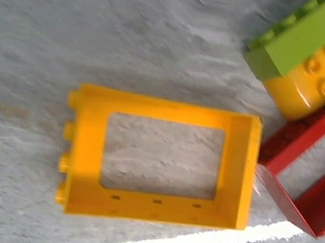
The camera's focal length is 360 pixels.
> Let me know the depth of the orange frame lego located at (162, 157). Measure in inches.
approximately 8.5 in
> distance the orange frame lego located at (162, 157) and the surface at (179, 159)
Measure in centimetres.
approximately 1.1 cm
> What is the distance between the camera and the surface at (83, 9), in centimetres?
approximately 20.6 cm
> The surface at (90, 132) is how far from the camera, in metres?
approximately 0.205 m
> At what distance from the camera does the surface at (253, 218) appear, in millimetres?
approximately 226 mm
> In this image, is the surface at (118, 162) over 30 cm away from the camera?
no
